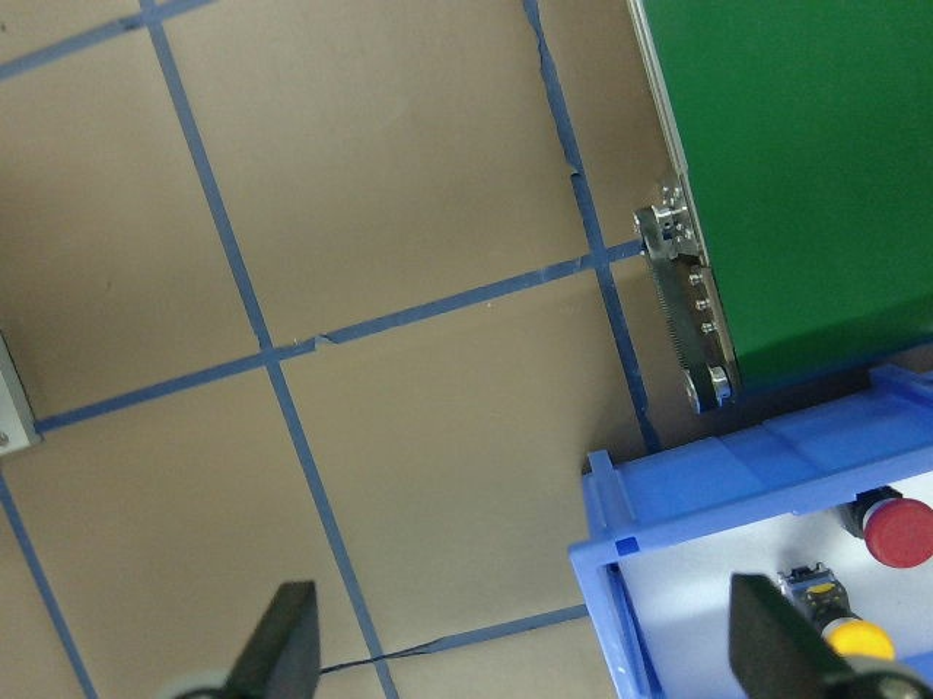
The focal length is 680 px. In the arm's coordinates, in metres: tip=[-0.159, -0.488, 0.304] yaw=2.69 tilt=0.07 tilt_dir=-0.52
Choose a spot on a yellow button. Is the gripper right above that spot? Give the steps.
Yellow button: pixel (856, 637)
Going straight down, the gripper lands at: (521, 385)
Gap right in the image ≈ 0.182 m
Gap up in the image ≈ -0.126 m
Image right, in the arm's axes = (cos(yaw), sin(yaw)) = (cos(2.69), sin(2.69)) = (-0.900, 0.436)
Image up, in the arm's axes = (-sin(yaw), cos(yaw)) = (-0.436, -0.900)
Move = gap right × image right + gap up × image up = 0.182 × (-0.900, 0.436) + (-0.126) × (-0.436, -0.900) = (-0.109, 0.193) m
Goal = tip + move = (-0.159, -0.488) + (-0.109, 0.193) = (-0.268, -0.295) m
Length of the move = √((-0.109)² + 0.193²) = 0.222 m
Lined up (within 0.02 m)? 0.222 ≥ 0.02, so no
